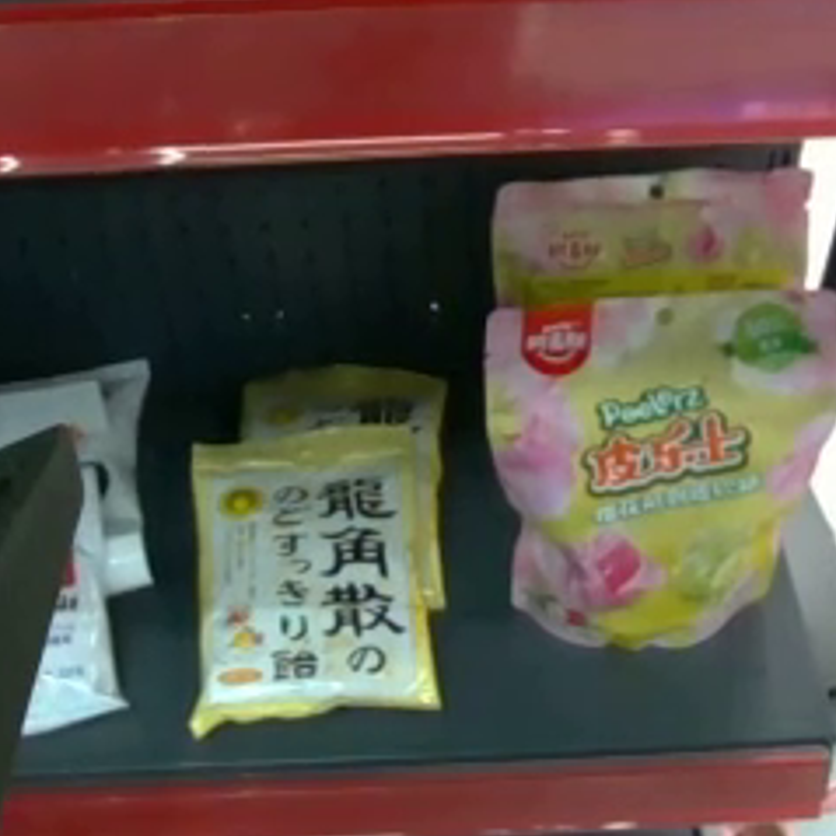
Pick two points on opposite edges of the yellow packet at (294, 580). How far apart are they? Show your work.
Real span ≈ 12.0 cm
Opposite edges: (201, 589), (410, 569)
Span in the image = √((410 − 201)² + (589 − 569)²) = 210 px
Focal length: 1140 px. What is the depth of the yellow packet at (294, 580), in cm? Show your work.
Depth = focal length × real span / span in the image = 1140 × 12.0 / 210 = 65.1 cm
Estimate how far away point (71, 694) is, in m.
0.617
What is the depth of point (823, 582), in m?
1.291
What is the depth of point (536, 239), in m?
0.602
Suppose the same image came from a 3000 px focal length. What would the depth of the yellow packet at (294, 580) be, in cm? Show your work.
Depth = focal length × real span / span in the image = 3000 × 12.0 / 210 = 171.4 cm
